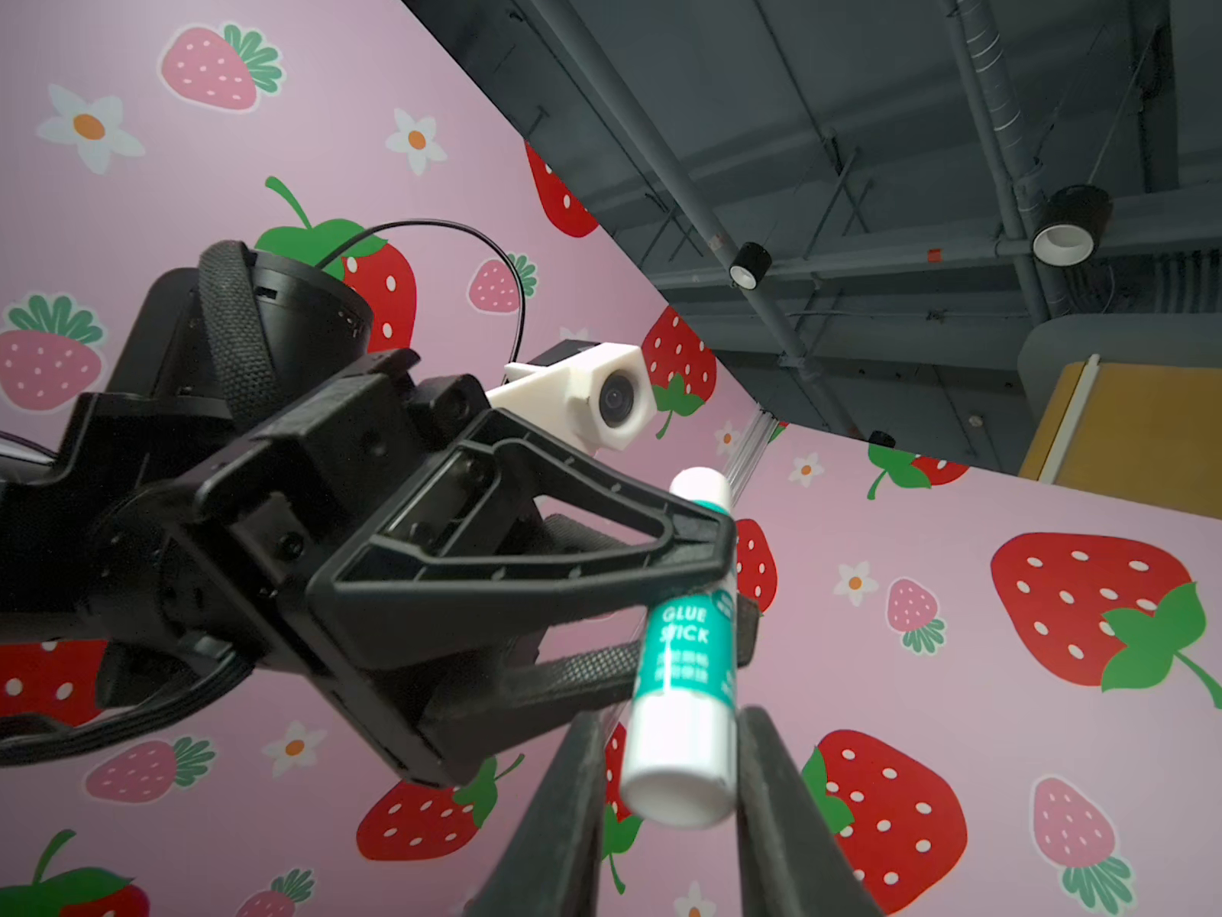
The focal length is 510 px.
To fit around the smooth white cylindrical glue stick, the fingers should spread 17 millimetres.
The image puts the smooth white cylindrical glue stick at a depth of 79 millimetres.
